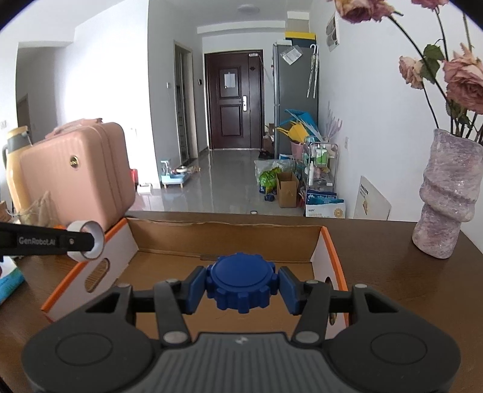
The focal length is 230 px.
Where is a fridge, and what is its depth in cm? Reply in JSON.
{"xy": [290, 79], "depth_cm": 233.9}
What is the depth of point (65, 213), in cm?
39.8
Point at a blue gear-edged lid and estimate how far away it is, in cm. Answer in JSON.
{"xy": [242, 281], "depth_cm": 12.1}
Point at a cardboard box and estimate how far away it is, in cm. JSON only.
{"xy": [287, 182], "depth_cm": 208.3}
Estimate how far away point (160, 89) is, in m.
2.424
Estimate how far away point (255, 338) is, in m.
0.056
